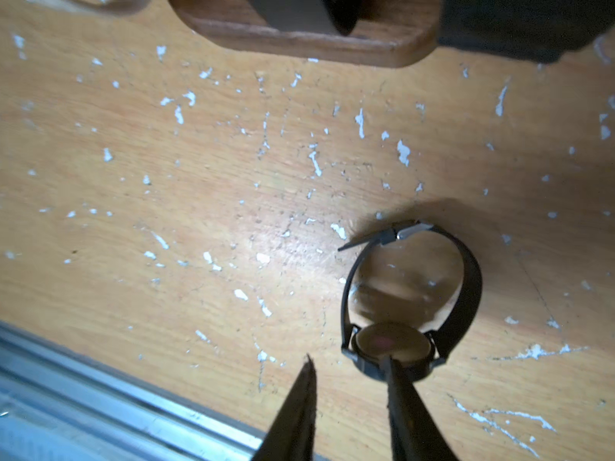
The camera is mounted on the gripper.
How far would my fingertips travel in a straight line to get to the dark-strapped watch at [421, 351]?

I estimate 4.4 cm.

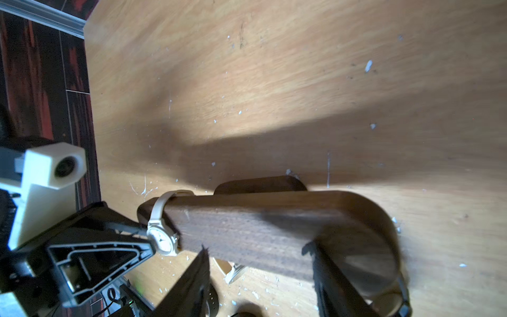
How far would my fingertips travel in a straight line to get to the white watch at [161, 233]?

I estimate 11.2 cm.

